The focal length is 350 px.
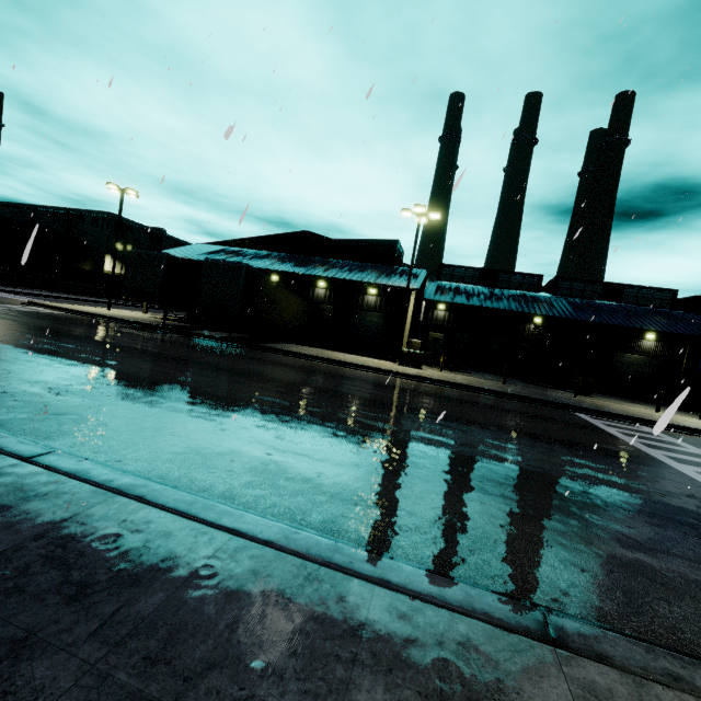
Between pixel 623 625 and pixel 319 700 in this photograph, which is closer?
pixel 319 700

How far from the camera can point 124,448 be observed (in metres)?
4.91

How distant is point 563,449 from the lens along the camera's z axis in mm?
8883

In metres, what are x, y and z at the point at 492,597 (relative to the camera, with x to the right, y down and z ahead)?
(1.11, 1.93, 2.74)

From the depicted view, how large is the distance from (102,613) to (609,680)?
10.3 feet

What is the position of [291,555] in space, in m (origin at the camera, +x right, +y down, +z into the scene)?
(-0.48, 1.68, 2.87)

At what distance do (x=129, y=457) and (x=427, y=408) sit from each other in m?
8.64

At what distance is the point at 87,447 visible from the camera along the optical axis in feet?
15.6

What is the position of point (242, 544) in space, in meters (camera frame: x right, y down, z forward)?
(-0.90, 1.61, 2.91)

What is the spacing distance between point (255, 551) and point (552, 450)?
816 centimetres

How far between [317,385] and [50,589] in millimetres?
10051

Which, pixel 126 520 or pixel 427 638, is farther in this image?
pixel 126 520

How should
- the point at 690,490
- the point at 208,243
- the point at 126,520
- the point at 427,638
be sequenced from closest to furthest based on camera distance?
the point at 427,638, the point at 126,520, the point at 690,490, the point at 208,243

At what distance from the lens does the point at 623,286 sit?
35.2m

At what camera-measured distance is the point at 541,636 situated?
7.98ft

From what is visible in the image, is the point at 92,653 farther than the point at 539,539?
No

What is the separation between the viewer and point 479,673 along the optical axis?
2111 millimetres

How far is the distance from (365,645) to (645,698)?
5.65 feet

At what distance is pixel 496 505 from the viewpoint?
5047 mm

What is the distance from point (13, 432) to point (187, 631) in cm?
466

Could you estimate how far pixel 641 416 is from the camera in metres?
16.2

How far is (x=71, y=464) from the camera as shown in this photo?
12.1 feet

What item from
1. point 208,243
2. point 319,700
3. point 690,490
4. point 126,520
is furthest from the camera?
point 208,243
